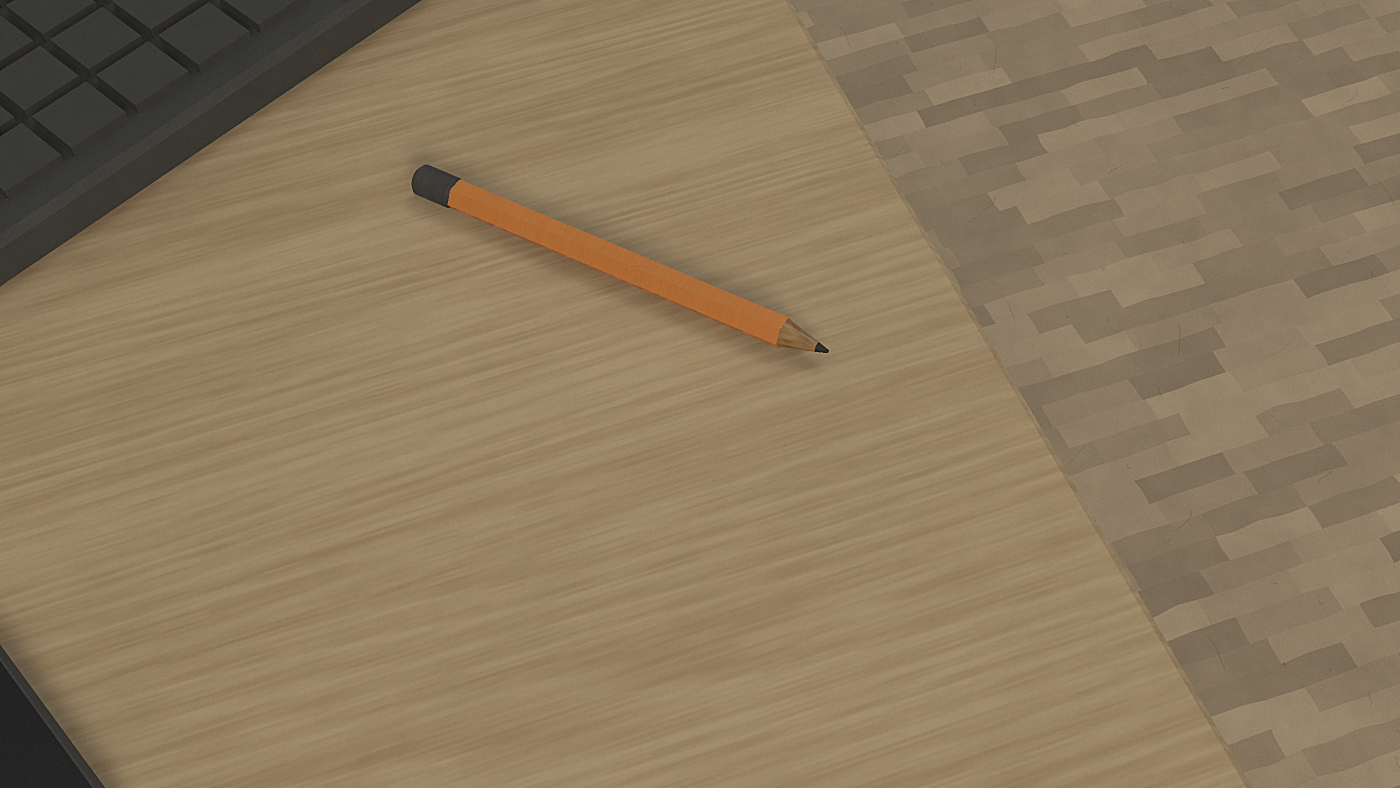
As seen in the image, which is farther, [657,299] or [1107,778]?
[657,299]

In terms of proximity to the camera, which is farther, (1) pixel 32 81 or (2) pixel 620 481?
(1) pixel 32 81

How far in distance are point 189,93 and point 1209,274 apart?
0.878 metres

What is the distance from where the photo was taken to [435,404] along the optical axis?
47.2 cm

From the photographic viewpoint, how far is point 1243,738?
108.7 cm

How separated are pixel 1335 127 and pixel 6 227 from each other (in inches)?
40.94

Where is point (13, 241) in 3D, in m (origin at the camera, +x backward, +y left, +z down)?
(-0.490, 0.159, -0.035)

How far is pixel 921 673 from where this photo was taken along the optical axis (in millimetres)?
425

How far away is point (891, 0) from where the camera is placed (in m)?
1.441

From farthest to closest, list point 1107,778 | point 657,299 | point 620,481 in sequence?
point 657,299 → point 620,481 → point 1107,778

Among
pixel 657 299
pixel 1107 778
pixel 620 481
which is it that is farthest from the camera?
pixel 657 299

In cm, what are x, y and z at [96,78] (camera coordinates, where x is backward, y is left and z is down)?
(-52.0, 14.8, -7.7)

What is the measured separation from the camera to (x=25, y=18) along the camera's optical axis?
53.0cm

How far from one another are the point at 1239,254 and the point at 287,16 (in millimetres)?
872

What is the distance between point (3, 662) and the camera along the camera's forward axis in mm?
424

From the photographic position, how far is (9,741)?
1.355 feet

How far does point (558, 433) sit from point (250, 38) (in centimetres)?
14.0

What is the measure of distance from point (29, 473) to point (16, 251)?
0.060 meters

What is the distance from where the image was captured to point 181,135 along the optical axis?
0.513 meters

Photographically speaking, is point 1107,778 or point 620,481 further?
point 620,481

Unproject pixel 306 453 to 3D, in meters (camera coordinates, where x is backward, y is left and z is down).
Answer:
(-0.464, 0.086, 0.013)

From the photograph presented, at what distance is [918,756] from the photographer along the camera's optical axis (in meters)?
0.414

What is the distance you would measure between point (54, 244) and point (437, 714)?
0.528 feet
